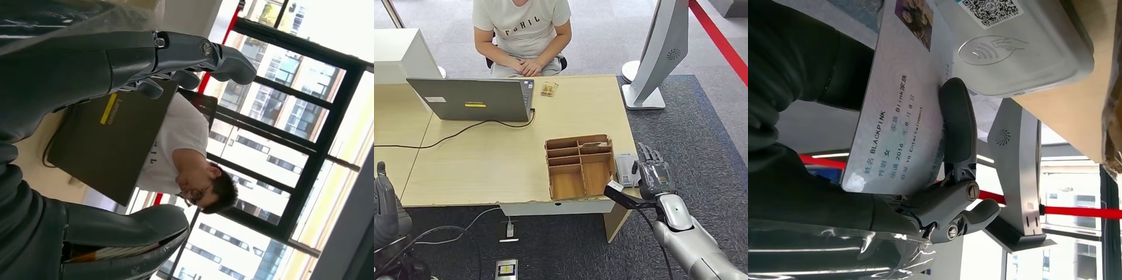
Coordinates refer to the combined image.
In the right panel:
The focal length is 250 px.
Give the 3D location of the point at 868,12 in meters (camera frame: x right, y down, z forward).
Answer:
(-0.327, -0.635, 1.279)

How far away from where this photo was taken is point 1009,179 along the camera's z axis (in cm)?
121.3

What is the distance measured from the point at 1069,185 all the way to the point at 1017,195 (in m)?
2.733

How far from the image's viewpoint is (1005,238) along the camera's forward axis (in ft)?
3.450

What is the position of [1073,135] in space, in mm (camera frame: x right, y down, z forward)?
(212, -7, 370)

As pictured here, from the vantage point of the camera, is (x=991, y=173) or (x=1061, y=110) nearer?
(x=1061, y=110)

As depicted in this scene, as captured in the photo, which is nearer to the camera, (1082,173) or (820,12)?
(820,12)

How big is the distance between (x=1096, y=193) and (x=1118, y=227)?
516mm

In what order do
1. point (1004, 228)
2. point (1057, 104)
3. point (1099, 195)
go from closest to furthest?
point (1057, 104), point (1004, 228), point (1099, 195)

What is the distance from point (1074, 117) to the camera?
30.0 cm

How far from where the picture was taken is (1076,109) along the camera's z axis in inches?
10.99

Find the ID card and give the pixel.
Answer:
(899, 99)

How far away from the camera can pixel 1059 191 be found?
3.478m

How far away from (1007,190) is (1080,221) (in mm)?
2635

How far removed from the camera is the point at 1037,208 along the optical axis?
127.9 centimetres

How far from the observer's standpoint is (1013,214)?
116.1 cm

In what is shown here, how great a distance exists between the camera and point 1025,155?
1269mm

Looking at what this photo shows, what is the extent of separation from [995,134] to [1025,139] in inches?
6.28
